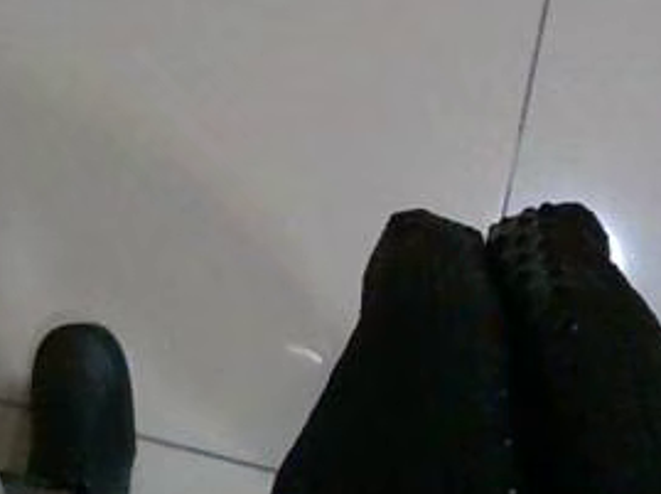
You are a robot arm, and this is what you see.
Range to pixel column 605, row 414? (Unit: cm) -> 6.6
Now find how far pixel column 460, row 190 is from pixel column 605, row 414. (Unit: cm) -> 55.9
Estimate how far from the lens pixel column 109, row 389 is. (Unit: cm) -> 63.9
